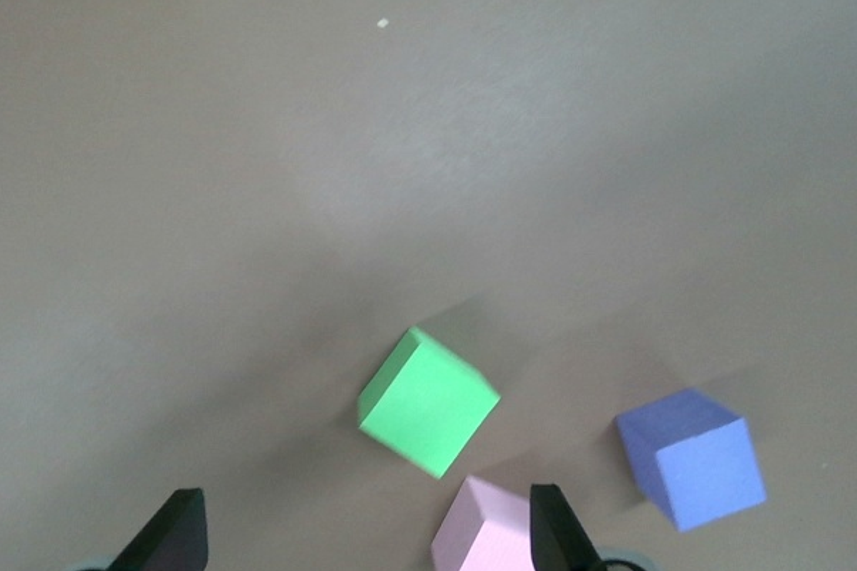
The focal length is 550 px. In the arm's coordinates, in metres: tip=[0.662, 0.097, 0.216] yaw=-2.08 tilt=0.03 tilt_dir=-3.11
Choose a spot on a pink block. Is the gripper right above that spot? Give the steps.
Pink block: at (481, 543)
Going straight down, the gripper lands at: (381, 337)
Gap right in the picture ~ 0.061 m
Gap up in the picture ~ -0.119 m
Picture right, in the arm's axes = (cos(yaw), sin(yaw)) = (cos(-2.08), sin(-2.08)) = (-0.487, -0.873)
Picture up, in the arm's axes = (-sin(yaw), cos(yaw)) = (0.873, -0.487)
Move = gap right * picture right + gap up * picture up = 0.061 * (-0.487, -0.873) + (-0.119) * (0.873, -0.487) = (-0.134, 0.005) m
Goal = tip + move = (0.662, 0.097) + (-0.134, 0.005) = (0.528, 0.102) m
Length of the move = sqrt((-0.134)**2 + 0.005**2) = 0.134 m
Lined up (within 0.02 m)? 0.134 >= 0.02, so no
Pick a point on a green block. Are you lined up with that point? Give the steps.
Green block: at (424, 403)
Going straight down, the gripper lands at: (381, 337)
Gap right in the picture ~ 0.027 m
Gap up in the picture ~ -0.027 m
Picture right, in the arm's axes = (cos(yaw), sin(yaw)) = (cos(-2.08), sin(-2.08)) = (-0.487, -0.873)
Picture up, in the arm's axes = (-sin(yaw), cos(yaw)) = (0.873, -0.487)
Move = gap right * picture right + gap up * picture up = 0.027 * (-0.487, -0.873) + (-0.027) * (0.873, -0.487) = (-0.037, -0.010) m
Goal = tip + move = (0.662, 0.097) + (-0.037, -0.010) = (0.625, 0.087) m
Length of the move = sqrt((-0.037)**2 + (-0.010)**2) = 0.038 m
Lined up (within 0.02 m)? 0.038 >= 0.02, so no
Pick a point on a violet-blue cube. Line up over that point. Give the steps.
Violet-blue cube: at (691, 453)
Going straight down, the gripper lands at: (381, 337)
Gap right in the picture ~ 0.193 m
Gap up in the picture ~ -0.066 m
Picture right, in the arm's axes = (cos(yaw), sin(yaw)) = (cos(-2.08), sin(-2.08)) = (-0.487, -0.873)
Picture up, in the arm's axes = (-sin(yaw), cos(yaw)) = (0.873, -0.487)
Move = gap right * picture right + gap up * picture up = 0.193 * (-0.487, -0.873) + (-0.066) * (0.873, -0.487) = (-0.152, -0.136) m
Goal = tip + move = (0.662, 0.097) + (-0.152, -0.136) = (0.510, -0.039) m
Length of the move = sqrt((-0.152)**2 + (-0.136)**2) = 0.204 m
Lined up already (within 0.02 m)? 0.204 >= 0.02, so no
